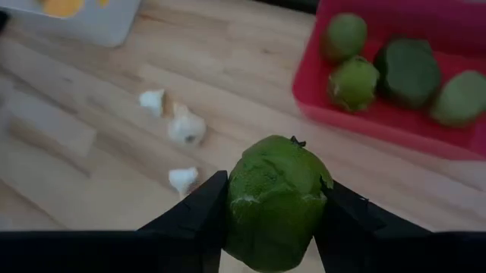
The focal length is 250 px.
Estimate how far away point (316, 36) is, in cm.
24.0
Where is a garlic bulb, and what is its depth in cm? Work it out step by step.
Pixel: (187, 124)
Edges: (171, 121), (205, 131)
Apparent size = √((205 - 171)² + (131 - 121)²) = 35 px
Real size ≈ 4.0 cm
Depth = focal length · real size / apparent size = 250 · 4.0 / 35 = 28.6 cm
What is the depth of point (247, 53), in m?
0.320
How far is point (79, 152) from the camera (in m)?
0.356
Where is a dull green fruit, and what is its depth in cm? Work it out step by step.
Pixel: (343, 38)
Edges: (326, 28), (361, 48)
Apparent size = √((361 - 326)² + (48 - 28)²) = 40 px
Real size ≈ 4.0 cm
Depth = focal length · real size / apparent size = 250 · 4.0 / 40 = 25.0 cm
